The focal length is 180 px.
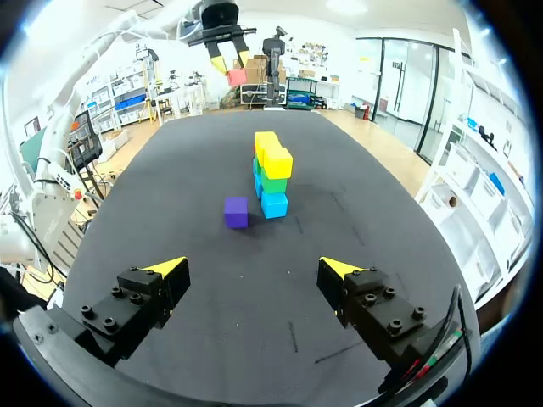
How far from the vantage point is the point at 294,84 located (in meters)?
3.672

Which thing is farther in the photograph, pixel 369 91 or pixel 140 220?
pixel 369 91

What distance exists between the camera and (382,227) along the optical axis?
23.9 centimetres

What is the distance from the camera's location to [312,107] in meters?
3.827

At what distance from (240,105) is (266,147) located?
3.979 metres

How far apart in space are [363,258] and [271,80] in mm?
2619

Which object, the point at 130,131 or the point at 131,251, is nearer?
the point at 131,251

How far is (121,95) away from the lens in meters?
2.840

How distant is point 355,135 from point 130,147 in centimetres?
380.3

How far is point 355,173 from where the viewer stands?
0.355 metres

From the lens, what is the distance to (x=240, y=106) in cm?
360.2

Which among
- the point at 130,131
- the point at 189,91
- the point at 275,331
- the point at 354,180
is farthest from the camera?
the point at 130,131

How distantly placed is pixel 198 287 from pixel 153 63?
4519 millimetres

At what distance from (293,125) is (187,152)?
0.353 meters

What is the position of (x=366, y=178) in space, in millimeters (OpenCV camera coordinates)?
(234, -42, 342)

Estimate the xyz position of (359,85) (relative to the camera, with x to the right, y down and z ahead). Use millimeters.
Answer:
(2824, -3198, 3775)

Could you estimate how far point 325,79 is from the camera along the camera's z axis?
3.769 m

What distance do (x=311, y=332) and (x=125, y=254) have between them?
25.9cm

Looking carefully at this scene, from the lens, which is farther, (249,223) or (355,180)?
(355,180)

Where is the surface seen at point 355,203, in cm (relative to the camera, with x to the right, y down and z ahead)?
(16.8, 1.0, 28.3)

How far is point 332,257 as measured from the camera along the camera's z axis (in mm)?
207

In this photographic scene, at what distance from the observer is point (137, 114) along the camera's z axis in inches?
129.11

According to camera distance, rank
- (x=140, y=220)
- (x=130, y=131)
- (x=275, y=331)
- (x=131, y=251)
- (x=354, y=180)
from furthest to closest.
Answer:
(x=130, y=131) → (x=354, y=180) → (x=140, y=220) → (x=131, y=251) → (x=275, y=331)
